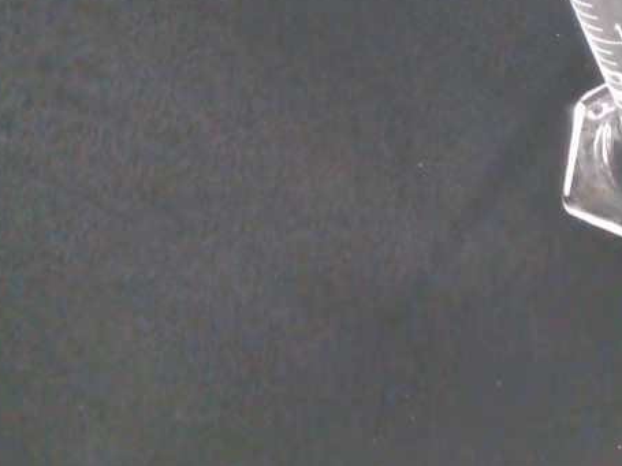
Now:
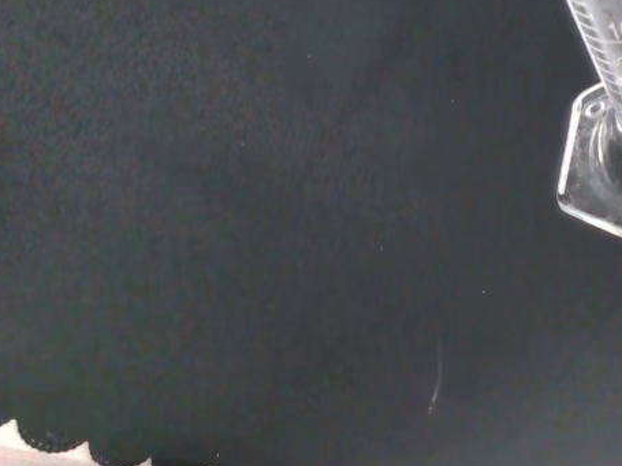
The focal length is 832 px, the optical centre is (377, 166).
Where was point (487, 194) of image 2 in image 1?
[620, 328]
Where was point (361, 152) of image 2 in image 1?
[476, 270]
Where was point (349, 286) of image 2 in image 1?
[461, 423]
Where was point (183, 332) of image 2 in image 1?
[278, 461]
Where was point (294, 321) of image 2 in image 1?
[399, 459]
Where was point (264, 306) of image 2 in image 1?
[366, 439]
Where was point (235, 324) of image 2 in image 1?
[334, 456]
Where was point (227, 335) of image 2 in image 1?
out of view
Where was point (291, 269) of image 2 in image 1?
[397, 398]
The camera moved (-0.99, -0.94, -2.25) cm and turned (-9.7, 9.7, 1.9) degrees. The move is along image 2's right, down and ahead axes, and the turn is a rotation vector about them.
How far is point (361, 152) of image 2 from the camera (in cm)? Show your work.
Match in image 1: (476, 270)
Lens distortion: small
Without the rotation = (476, 270) rotated by (9.7, -9.7, -1.9) degrees = (335, 127)
Shift in x = 335 − 361 = -26 px
Pixels from centre = 335 − 377 = -42 px
Depth = (focal length × move right − pixels from centre × move ahead) / shift = (832 × (-0.99) − (-42) × (-2.25)) / (-26) = (-823.68 − 94.5) / (-26) = -918.18 / (-26) = 35.3 cm
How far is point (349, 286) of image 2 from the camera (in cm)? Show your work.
Match in image 1: (461, 423)
Lens distortion: small
Without the rotation = (461, 423) rotated by (9.7, -9.7, -1.9) degrees = (325, 274)
Shift in x = 325 − 349 = -24 px
Pixels from centre = 325 − 377 = -52 px
Depth = (focal length × move right − pixels from centre × move ahead) / shift = (832 × (-0.99) − (-52) × (-2.25)) / (-24) = (-823.68 − 117) / (-24) = -940.68 / (-24) = 39.2 cm
